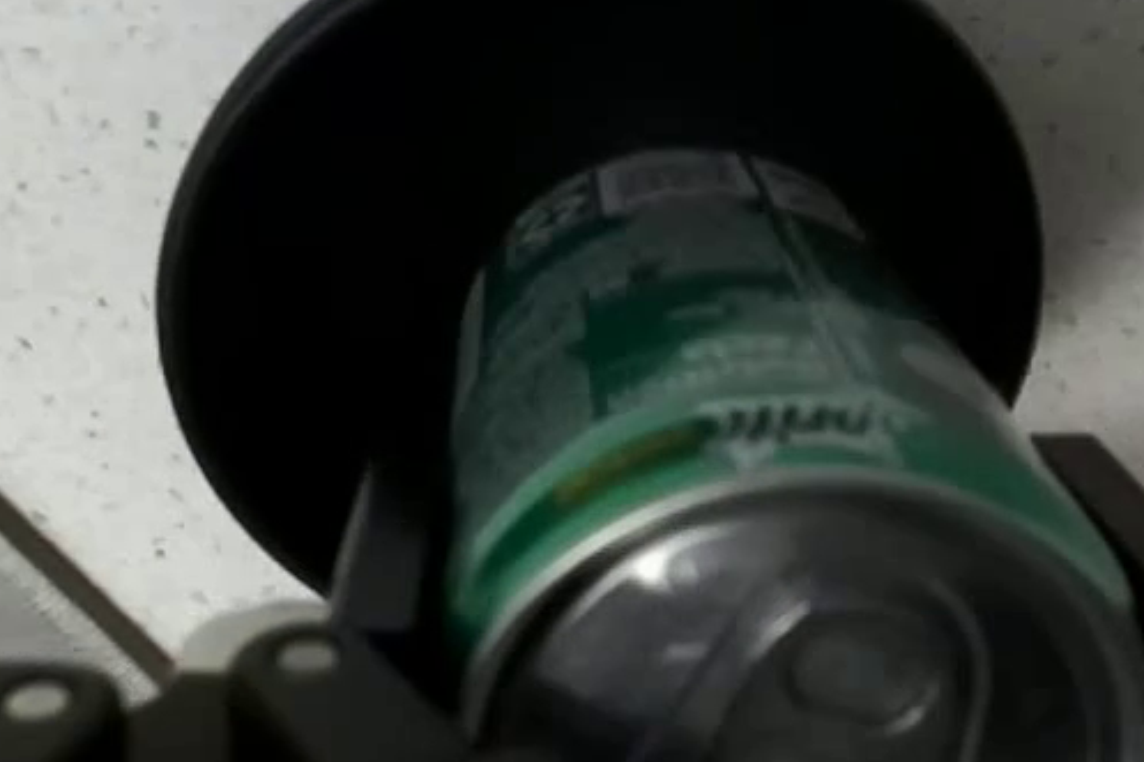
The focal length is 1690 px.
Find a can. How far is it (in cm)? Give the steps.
Pixel: (788, 597)
Edges: (452, 529), (1092, 529)
Size in pixels = 1092 - 452 = 640 px
Actual size ≈ 5.0 cm
Depth = focal length * actual size / size in pixels = 1690 * 5.0 / 640 = 13.2 cm
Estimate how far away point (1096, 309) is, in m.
0.303
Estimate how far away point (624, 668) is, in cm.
12.8
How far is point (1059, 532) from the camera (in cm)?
12.9
